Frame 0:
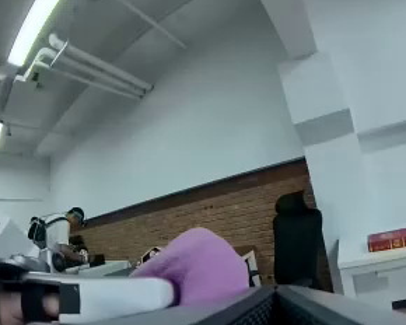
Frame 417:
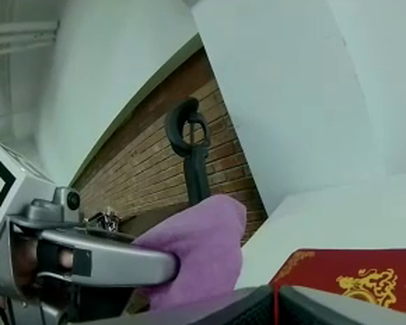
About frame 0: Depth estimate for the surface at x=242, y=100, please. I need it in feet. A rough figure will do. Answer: 6 feet
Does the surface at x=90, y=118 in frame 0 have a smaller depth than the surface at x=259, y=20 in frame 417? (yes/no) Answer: no
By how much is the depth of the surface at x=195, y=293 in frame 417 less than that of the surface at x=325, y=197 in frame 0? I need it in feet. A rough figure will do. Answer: 4 feet
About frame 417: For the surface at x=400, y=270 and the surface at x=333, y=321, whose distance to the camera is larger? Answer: the surface at x=400, y=270
